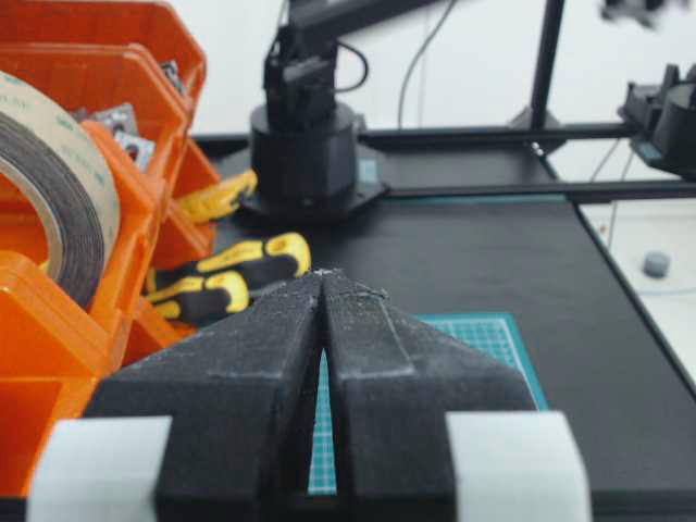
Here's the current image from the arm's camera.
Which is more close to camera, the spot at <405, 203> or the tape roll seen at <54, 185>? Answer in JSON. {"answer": "tape roll seen at <54, 185>"}
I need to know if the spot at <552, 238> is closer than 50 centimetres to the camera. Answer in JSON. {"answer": false}
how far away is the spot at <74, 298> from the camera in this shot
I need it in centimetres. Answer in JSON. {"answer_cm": 25.4}
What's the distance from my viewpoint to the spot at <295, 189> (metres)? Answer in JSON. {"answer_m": 0.728}
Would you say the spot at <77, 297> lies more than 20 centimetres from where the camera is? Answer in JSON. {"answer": true}
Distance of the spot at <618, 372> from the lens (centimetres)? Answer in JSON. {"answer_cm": 55.2}
